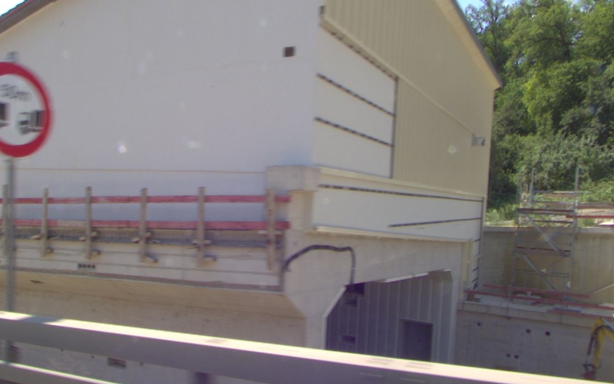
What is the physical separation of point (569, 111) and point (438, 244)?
2323 inches

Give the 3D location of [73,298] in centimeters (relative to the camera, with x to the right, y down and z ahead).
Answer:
(-621, 272, 1402)

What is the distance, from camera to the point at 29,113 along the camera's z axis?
4.27 metres

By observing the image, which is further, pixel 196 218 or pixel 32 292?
pixel 32 292

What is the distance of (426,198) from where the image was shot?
19.5m

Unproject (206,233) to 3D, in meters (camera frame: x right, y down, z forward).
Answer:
(-2.04, 0.81, 11.00)

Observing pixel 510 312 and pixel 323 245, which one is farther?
pixel 510 312

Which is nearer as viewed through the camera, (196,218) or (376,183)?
(196,218)

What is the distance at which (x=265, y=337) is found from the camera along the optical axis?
38.1ft

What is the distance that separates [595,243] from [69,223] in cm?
2735

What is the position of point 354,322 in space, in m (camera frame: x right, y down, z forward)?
(2.41, 6.47, 28.52)

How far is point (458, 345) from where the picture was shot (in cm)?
2783

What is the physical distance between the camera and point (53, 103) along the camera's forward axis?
454cm

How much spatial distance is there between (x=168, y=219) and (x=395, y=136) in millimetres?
6742

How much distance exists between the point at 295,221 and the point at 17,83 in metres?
6.83

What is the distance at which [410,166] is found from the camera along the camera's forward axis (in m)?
17.1

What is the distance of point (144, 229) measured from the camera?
1150 centimetres

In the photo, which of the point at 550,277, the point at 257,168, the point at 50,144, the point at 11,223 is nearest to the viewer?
the point at 50,144

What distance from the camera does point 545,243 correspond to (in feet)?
101

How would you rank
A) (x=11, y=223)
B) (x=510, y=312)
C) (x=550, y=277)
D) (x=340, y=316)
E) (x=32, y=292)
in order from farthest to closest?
(x=550, y=277)
(x=340, y=316)
(x=510, y=312)
(x=32, y=292)
(x=11, y=223)

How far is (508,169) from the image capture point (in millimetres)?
69042

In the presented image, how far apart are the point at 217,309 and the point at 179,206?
2.37 m

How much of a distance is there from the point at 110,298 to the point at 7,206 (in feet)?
11.5
